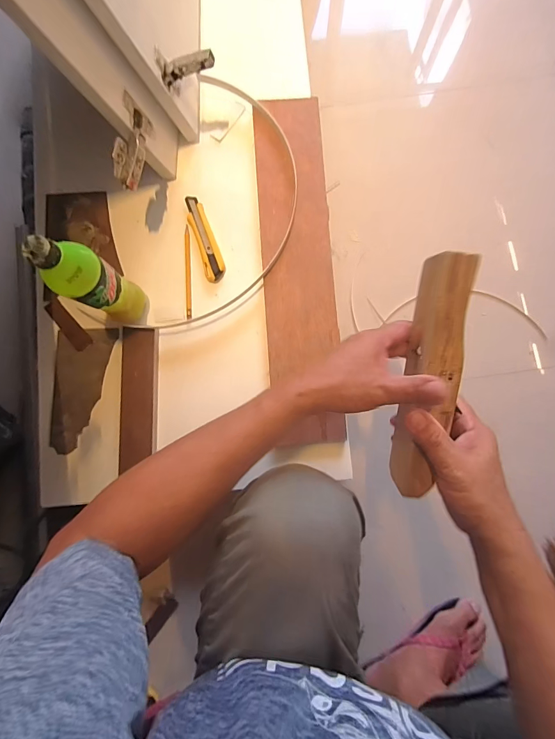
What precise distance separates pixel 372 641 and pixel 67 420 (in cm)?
63.4

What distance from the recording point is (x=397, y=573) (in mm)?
652

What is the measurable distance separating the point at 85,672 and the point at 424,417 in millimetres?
296

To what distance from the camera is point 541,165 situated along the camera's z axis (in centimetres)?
69.0

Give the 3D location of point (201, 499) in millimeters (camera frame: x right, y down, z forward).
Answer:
(-68, 115, 323)

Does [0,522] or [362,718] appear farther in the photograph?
[0,522]

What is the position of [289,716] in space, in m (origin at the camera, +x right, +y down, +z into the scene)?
(0.008, 0.232, 0.245)

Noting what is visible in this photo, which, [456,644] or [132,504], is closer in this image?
[132,504]

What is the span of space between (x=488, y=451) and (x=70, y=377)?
58.4 centimetres

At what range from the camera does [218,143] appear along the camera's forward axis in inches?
23.28

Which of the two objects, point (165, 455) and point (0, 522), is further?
point (0, 522)

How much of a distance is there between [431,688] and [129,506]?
0.57 m

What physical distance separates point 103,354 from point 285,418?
1.269 feet

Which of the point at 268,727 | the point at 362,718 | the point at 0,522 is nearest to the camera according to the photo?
the point at 268,727

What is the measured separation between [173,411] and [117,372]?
108 mm

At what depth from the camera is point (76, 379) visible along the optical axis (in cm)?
57.5

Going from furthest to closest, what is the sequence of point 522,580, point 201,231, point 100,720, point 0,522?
point 0,522 > point 201,231 > point 522,580 > point 100,720

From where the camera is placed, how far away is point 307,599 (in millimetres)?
303

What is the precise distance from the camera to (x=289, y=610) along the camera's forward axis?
0.30m

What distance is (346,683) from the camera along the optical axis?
0.970 ft

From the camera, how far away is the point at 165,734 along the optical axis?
0.22 metres

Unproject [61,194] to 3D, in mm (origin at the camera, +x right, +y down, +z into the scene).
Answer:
(-361, -295, 592)

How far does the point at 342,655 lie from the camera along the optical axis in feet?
1.12
